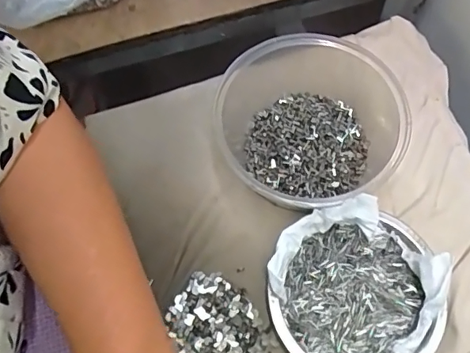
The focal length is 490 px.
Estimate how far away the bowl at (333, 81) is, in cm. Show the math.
Endpoints: (214, 121), (410, 121)
Physical size ≈ 15.6 cm
Size in pixels = 410 - 214 = 196 px
Depth = focal length * physical size / size in pixels = 490 * 15.6 / 196 = 39.0 cm
